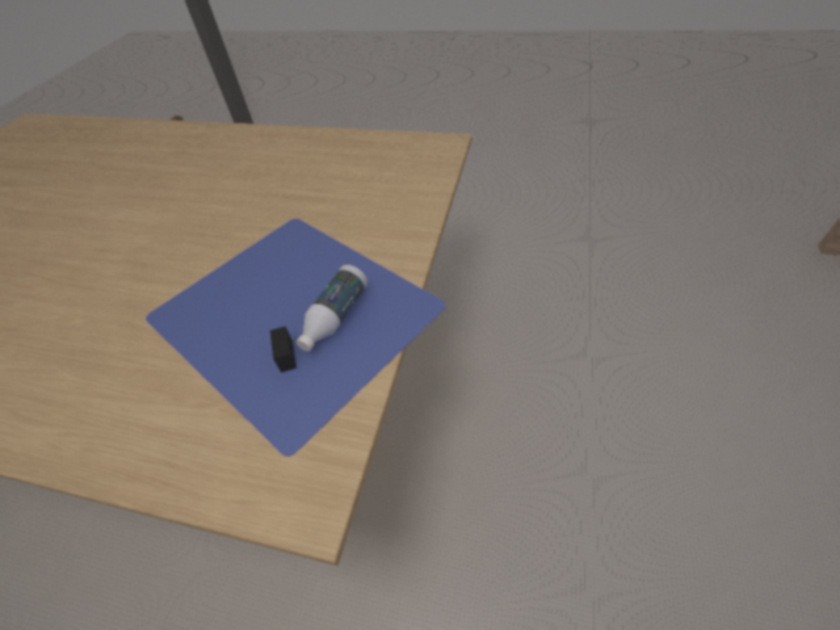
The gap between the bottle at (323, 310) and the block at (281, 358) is 12 mm.
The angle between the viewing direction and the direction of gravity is 41 degrees.
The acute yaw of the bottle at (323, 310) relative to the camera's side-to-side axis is 66 degrees.
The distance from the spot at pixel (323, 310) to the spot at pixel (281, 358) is 117 mm.
